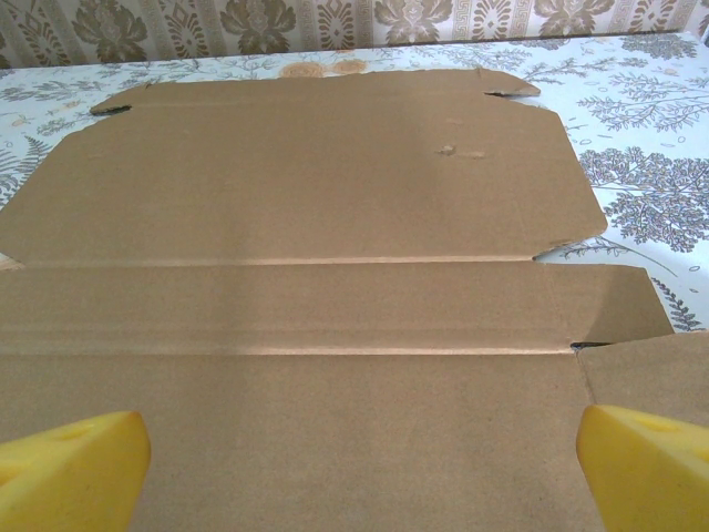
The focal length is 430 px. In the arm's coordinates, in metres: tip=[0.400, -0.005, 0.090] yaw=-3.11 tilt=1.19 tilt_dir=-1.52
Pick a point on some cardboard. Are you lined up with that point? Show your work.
Cardboard: at (334, 222)
Going straight down, the gripper lands at: (375, 517)
Gap right in the picture ≈ -0.016 m
Gap up in the picture ≈ 0.149 m
Picture right, in the arm's axes = (cos(yaw), sin(yaw)) = (cos(-3.11), sin(-3.11)) = (-1.000, -0.032)
Picture up, in the arm's axes = (-sin(yaw), cos(yaw)) = (0.032, -1.000)
Move = gap right × picture right + gap up × picture up = -0.016 × (-1.000, -0.032) + 0.149 × (0.032, -1.000) = (0.021, -0.148) m
Goal = tip + move = (0.400, -0.005) + (0.021, -0.148) = (0.421, -0.153) m
Distance to move = √(0.021² + (-0.148)²) = 0.149 m
Lined up (within 0.02 m)? 0.149 ≥ 0.02, so no
